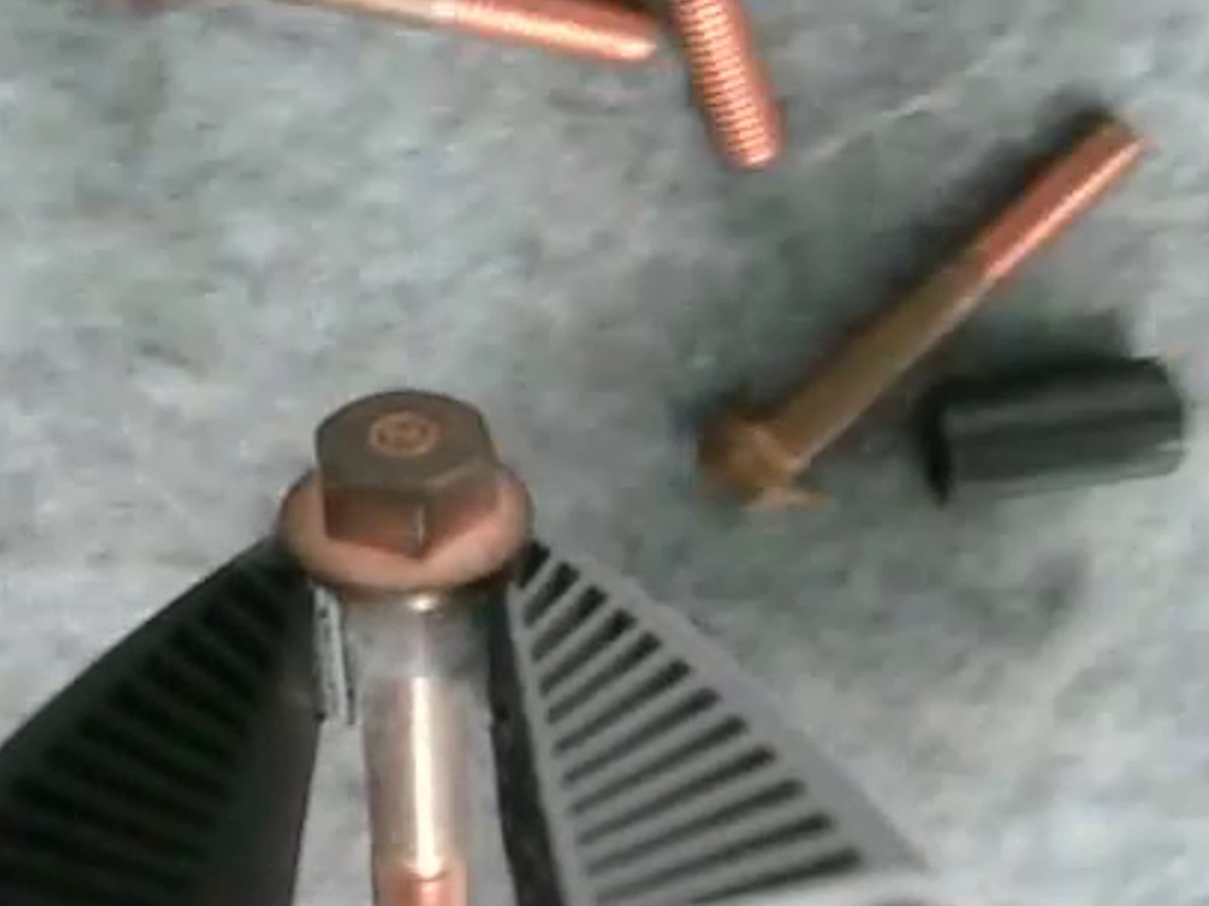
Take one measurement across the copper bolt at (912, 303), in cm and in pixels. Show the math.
Actual size ≈ 7.1 cm
Edges: (729, 486), (1096, 122)
Apparent size = √((1096 − 729)² + (486 − 122)²) = 517 px
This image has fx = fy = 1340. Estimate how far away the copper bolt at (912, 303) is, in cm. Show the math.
Depth = focal length × actual size ÷ apparent size = 1340 × 7.1 ÷ 517 = 18.4 cm
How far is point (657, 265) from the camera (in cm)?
19.5
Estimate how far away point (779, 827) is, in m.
0.08
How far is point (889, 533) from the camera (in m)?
0.21
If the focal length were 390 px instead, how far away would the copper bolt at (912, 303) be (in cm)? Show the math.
Depth = focal length × actual size ÷ apparent size = 390 × 7.1 ÷ 517 = 5.4 cm
